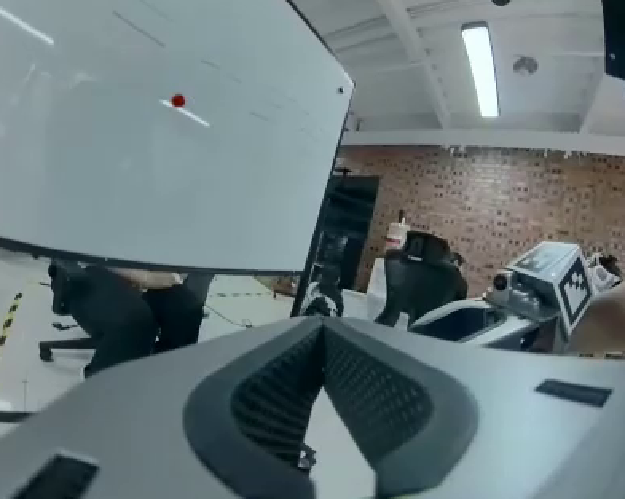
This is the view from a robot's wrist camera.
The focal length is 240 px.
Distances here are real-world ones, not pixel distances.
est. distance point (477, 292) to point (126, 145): 3.71 m
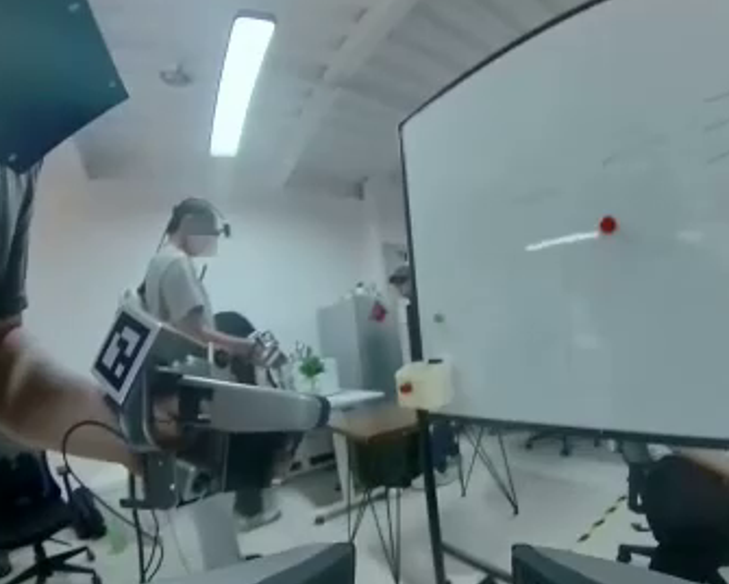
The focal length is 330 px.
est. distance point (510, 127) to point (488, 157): 0.10 m
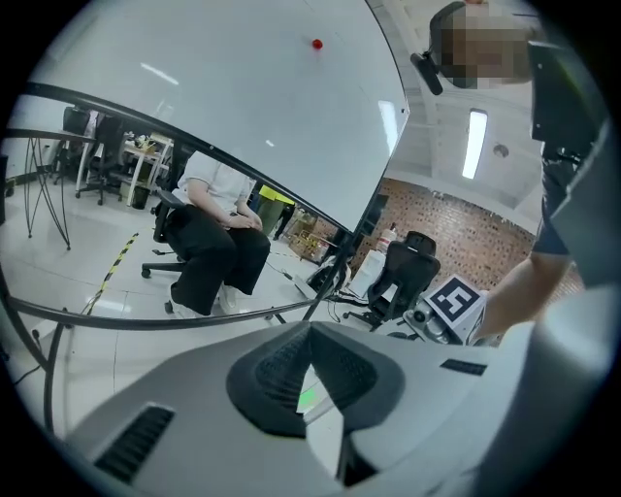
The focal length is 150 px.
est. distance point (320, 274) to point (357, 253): 1.87 m
